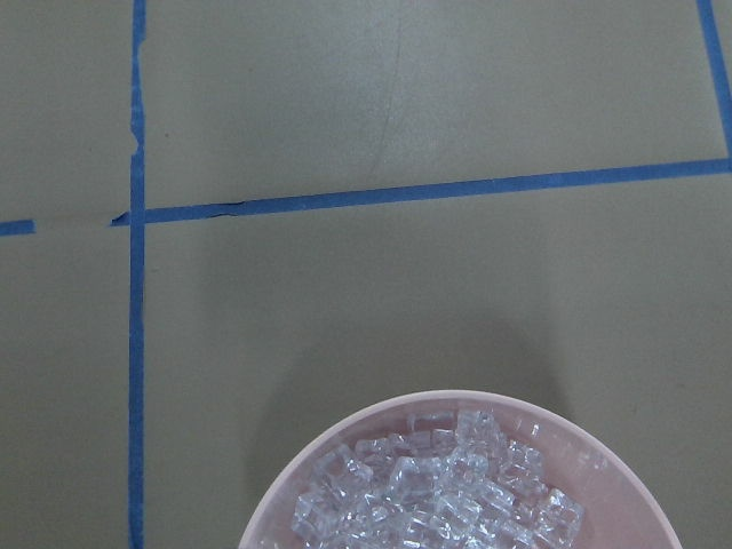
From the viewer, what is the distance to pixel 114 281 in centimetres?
35.4

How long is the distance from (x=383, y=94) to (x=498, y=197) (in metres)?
0.107

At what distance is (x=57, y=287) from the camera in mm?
355

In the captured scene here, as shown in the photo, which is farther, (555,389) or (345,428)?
(555,389)

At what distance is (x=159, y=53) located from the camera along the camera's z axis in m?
0.381

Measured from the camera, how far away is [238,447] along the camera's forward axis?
333mm

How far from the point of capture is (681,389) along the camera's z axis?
329mm

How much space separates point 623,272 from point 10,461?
0.413 meters

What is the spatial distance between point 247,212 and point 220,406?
12.9cm

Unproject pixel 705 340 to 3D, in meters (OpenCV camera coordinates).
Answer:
(0.213, 0.043, 0.333)

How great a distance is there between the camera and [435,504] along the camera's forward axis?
0.274m

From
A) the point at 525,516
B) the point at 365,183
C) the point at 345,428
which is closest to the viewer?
the point at 345,428

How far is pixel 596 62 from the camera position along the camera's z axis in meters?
0.367

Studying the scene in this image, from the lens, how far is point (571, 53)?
0.369 m

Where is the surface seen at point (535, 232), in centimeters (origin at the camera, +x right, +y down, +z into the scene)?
(11.1, -2.6, 34.9)

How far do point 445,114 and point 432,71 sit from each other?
0.034 meters

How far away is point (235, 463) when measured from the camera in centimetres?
33.1

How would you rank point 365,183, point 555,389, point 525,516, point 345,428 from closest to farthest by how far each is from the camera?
point 345,428 → point 525,516 → point 555,389 → point 365,183

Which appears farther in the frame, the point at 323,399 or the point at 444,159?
the point at 444,159

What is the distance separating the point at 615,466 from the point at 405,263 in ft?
0.558

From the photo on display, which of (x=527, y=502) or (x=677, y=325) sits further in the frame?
(x=677, y=325)

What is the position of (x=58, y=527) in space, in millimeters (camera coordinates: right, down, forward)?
(-193, 159, 329)

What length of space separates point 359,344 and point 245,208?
0.120m
